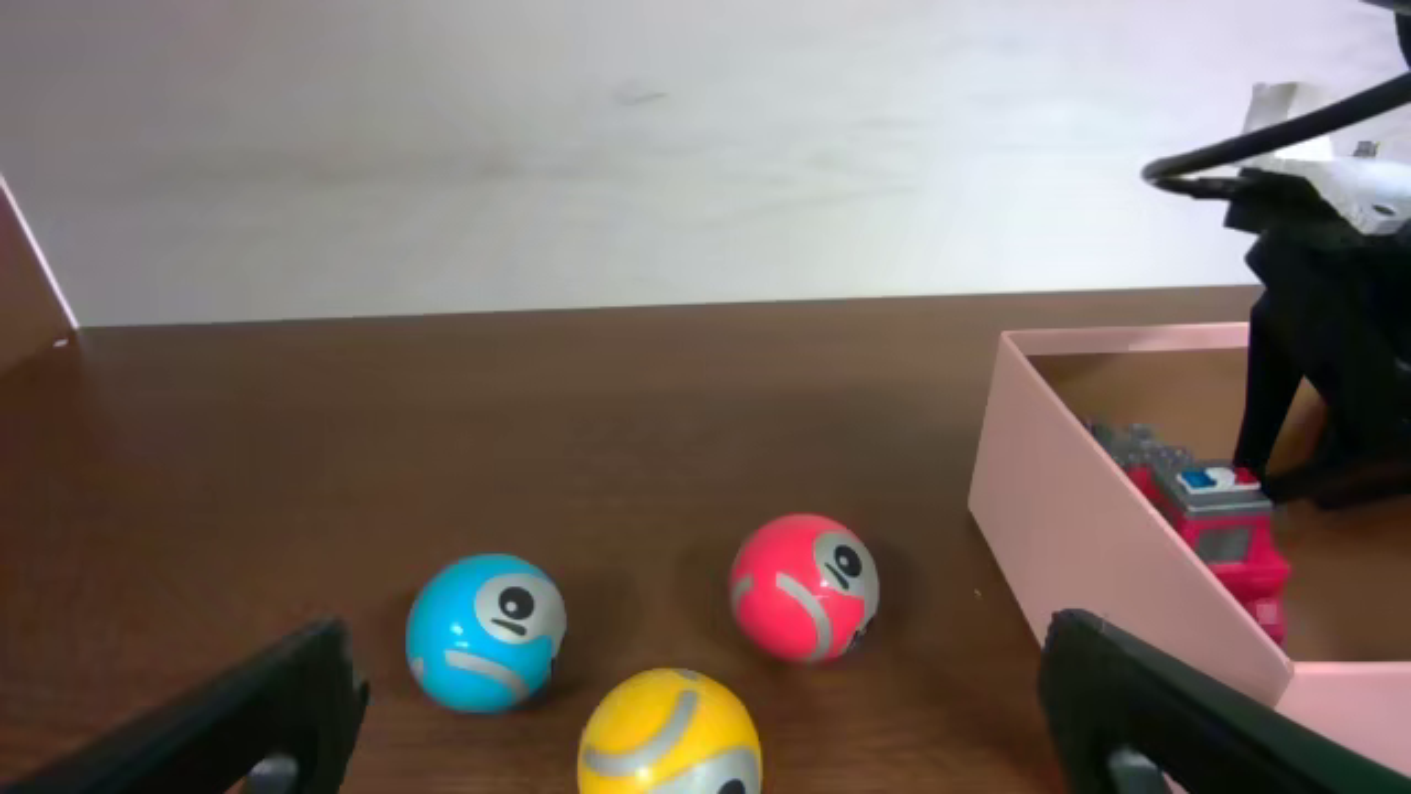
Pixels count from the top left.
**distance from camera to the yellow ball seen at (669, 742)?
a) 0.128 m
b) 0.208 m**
b

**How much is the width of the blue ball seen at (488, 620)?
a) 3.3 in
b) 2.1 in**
b

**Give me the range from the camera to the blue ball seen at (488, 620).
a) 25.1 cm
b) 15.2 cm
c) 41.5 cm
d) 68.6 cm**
a

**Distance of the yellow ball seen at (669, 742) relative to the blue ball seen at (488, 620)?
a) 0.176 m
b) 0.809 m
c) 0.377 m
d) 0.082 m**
d

